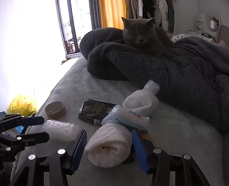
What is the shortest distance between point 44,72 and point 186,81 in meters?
1.74

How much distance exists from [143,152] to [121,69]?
0.24m

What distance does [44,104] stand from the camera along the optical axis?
277mm

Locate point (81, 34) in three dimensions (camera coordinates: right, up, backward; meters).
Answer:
(-0.718, 1.333, -2.014)

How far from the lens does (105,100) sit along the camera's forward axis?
0.27m

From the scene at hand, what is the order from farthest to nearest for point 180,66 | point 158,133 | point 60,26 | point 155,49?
1. point 60,26
2. point 155,49
3. point 180,66
4. point 158,133

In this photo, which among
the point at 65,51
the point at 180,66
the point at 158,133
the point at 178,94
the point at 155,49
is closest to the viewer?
the point at 158,133

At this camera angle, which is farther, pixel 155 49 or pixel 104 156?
pixel 155 49

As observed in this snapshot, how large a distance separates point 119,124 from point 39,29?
1862 mm

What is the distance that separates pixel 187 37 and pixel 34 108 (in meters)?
1.29

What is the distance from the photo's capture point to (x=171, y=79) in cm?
23.4

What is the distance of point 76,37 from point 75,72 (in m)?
2.10

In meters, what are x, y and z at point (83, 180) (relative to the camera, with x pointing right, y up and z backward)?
(-0.044, -0.125, -0.108)

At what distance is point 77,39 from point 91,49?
2136 millimetres

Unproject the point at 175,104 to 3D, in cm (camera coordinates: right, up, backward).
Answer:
(15.5, -2.6, -23.4)

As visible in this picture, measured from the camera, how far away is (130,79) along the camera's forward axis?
28.9cm

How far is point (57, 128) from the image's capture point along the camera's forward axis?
0.505ft

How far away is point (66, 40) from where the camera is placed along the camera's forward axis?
2.01 metres

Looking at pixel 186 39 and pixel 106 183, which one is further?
pixel 186 39

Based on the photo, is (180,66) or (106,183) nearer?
(106,183)

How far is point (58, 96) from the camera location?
0.29 meters

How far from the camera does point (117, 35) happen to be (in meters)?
0.36

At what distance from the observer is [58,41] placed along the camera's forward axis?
175.3 centimetres
